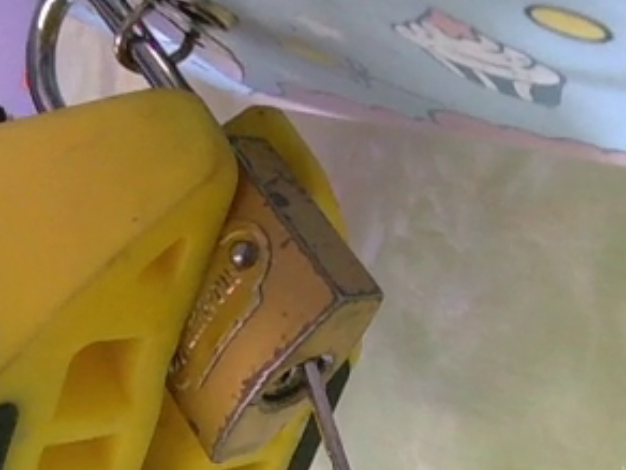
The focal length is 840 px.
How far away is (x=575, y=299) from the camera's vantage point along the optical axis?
6.24 inches

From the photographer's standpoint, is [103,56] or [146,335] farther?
[103,56]

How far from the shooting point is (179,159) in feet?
0.299

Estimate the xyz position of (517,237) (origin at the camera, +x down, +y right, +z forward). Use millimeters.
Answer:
(0, 43, 174)

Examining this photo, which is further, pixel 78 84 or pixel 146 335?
pixel 78 84

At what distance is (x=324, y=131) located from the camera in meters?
0.251

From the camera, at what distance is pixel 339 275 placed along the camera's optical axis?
0.298 feet

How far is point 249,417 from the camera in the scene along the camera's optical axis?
97mm

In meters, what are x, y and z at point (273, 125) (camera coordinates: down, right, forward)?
(-0.013, -0.005, 0.104)

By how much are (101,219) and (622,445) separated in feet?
0.348

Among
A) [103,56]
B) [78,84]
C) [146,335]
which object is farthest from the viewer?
[78,84]

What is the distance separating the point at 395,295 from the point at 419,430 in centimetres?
3.5

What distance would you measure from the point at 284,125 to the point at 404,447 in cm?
13.0

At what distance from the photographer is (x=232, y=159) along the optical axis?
9.3cm

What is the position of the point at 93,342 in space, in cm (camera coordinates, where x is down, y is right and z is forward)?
(1.1, -2.3, 8.9)

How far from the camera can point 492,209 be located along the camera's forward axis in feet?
0.596

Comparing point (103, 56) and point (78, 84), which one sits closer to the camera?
point (103, 56)

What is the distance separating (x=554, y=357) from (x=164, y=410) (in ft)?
0.290

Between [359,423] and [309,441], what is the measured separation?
10.8 centimetres

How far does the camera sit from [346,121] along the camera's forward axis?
0.238 m

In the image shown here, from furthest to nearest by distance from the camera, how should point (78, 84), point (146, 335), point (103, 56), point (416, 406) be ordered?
point (78, 84), point (103, 56), point (416, 406), point (146, 335)

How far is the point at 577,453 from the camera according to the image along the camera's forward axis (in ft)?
0.517
